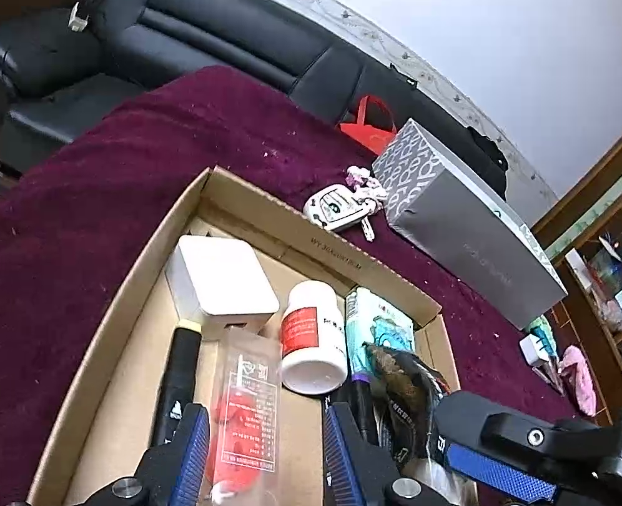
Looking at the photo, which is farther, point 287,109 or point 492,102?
point 492,102

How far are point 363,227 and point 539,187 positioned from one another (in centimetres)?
177.0

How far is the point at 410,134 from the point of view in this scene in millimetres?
481

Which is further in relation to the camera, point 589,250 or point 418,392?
point 589,250

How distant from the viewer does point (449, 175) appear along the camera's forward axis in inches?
15.04

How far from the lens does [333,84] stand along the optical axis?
125.1 cm

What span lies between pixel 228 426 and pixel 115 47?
1.317 m

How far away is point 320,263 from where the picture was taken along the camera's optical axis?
26.1 centimetres

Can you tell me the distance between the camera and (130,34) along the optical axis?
3.398ft

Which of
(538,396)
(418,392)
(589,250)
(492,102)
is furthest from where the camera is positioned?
(492,102)

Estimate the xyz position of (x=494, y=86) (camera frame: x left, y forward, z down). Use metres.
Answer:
(-0.816, 1.448, -0.759)

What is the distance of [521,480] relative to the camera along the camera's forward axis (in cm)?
13.1

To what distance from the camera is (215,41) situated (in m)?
1.139

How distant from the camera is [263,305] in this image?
184 millimetres

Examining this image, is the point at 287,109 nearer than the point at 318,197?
No

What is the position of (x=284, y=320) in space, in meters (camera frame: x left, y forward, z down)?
(0.014, 0.196, 0.035)

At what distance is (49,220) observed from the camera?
158 mm

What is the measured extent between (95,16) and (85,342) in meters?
1.362

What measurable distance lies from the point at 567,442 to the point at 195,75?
0.492 meters

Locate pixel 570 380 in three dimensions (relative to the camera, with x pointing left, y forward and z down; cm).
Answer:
(-45.8, 52.6, 19.2)

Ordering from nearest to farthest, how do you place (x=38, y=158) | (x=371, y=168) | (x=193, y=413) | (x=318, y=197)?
(x=193, y=413) < (x=318, y=197) < (x=371, y=168) < (x=38, y=158)

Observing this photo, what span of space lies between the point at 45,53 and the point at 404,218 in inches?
40.29

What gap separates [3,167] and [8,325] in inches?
40.42
